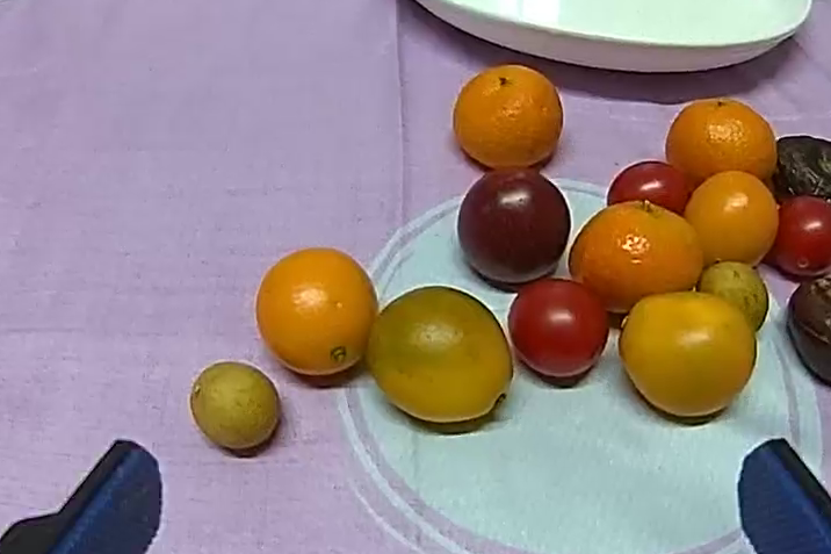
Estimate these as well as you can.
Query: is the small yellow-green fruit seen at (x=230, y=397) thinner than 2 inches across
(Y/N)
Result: Y
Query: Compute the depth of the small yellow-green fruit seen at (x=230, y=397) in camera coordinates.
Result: 7.4 inches
